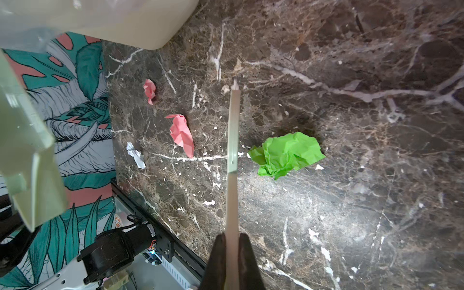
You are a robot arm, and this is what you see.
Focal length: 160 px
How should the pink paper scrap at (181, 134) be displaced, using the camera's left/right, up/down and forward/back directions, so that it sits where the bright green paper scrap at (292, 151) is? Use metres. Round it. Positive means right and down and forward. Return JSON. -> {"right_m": 0.16, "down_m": 0.03, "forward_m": -0.12}
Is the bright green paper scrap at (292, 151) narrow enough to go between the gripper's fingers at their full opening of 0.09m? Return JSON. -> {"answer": true}
